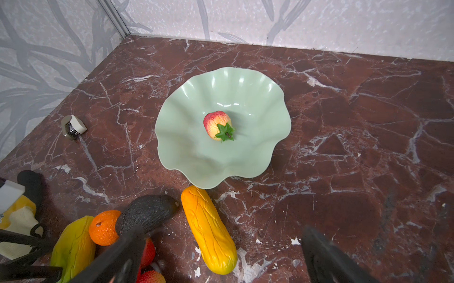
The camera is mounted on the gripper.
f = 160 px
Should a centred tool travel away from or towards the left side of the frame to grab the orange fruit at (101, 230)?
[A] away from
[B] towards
[B] towards
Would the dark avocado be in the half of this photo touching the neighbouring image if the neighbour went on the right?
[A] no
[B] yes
[A] no
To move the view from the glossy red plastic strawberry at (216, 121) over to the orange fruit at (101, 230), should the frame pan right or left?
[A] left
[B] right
[A] left
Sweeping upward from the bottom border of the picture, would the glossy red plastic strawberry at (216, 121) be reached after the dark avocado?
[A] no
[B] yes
[B] yes
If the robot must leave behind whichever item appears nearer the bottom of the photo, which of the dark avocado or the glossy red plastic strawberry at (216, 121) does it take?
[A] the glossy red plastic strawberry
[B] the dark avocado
[A] the glossy red plastic strawberry
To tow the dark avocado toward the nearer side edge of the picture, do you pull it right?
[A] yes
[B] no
[B] no
